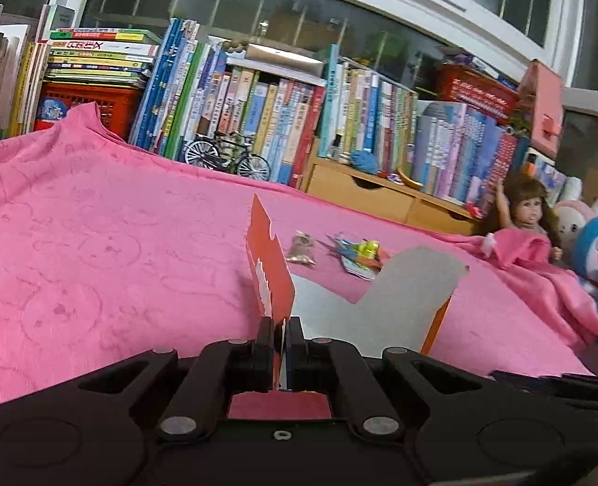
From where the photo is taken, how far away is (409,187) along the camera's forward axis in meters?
0.730

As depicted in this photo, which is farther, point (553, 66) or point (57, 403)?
point (553, 66)

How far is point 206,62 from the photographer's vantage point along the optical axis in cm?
59.9

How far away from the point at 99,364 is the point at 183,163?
1.580 feet

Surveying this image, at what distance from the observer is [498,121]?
2.370ft

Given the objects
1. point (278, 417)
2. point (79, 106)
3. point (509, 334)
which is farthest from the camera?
point (79, 106)

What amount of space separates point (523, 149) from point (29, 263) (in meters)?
0.970

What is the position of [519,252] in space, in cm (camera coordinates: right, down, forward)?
(45.7, 2.1, 61.2)

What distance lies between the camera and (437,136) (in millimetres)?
696

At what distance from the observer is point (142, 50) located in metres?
0.542

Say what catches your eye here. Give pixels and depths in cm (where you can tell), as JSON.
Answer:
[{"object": "pink cloth", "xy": [76, 251], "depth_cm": 27.4}, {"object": "brown wrapper", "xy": [302, 248], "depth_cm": 43.5}, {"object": "torn-open orange snack box", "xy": [399, 291]}]

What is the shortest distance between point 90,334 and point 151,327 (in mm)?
46

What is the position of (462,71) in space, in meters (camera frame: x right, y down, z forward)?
(0.395, -0.405, 0.684)

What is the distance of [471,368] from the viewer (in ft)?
1.003

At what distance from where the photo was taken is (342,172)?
70.0cm

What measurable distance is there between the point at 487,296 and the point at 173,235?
1.568ft

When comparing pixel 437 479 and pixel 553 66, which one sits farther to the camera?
pixel 553 66

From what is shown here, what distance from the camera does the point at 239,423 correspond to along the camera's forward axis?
61mm
